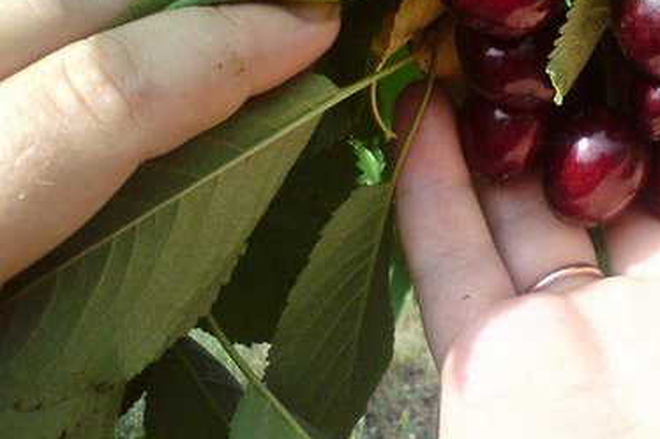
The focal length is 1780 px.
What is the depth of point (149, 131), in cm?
29.4
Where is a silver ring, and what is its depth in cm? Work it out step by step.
Pixel: (567, 274)
Opposite edges: (526, 291), (599, 267)
Size in the image = sqrt((599 - 526)^2 + (291 - 267)^2) = 77 px
Actual size: about 1.6 cm
Distance from the camera = focal length * actual size / size in the image = 1780 * 1.6 / 77 = 37.0 cm
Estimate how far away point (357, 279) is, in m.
0.348
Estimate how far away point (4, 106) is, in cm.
28.1
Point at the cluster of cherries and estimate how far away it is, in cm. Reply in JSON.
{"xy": [657, 2], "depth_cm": 31.1}
